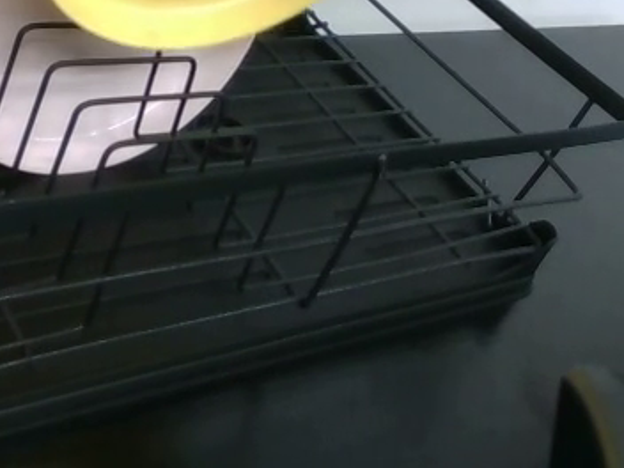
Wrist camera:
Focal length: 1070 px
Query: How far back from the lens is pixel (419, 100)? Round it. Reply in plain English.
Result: Maybe 0.82 metres.
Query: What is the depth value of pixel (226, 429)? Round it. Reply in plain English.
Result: About 0.49 metres.
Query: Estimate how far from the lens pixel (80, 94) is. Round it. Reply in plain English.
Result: 0.55 metres, roughly.
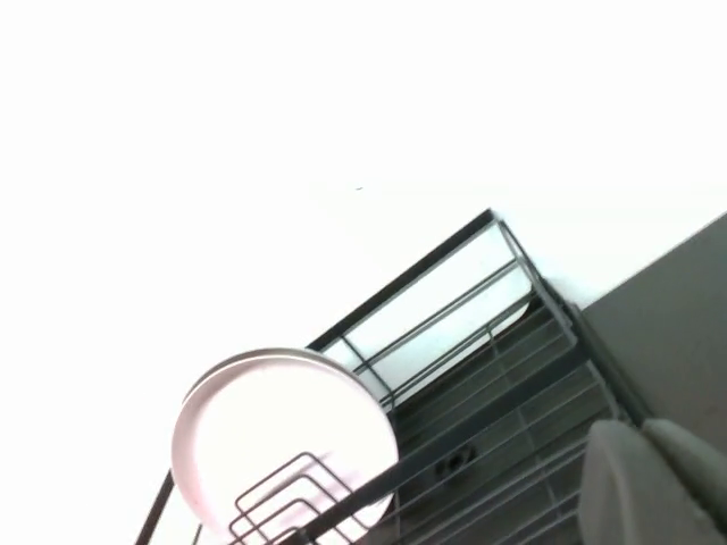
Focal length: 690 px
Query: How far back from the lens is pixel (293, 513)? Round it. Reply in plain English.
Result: Maybe 0.60 metres.
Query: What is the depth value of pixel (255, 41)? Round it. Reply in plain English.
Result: About 0.62 metres.
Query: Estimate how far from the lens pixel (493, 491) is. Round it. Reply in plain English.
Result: 0.53 metres, roughly.
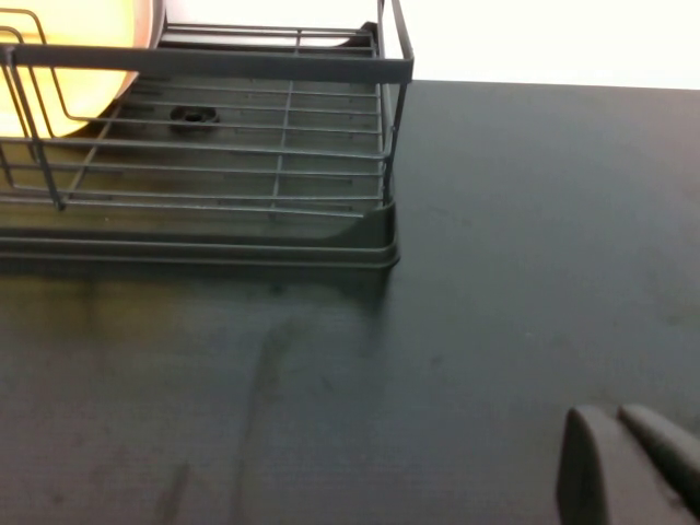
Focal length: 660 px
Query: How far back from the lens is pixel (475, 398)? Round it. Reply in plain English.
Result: Maybe 0.35 metres.
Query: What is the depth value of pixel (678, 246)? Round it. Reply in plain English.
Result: About 0.45 metres.
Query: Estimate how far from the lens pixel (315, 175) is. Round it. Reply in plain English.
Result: 0.46 metres, roughly.
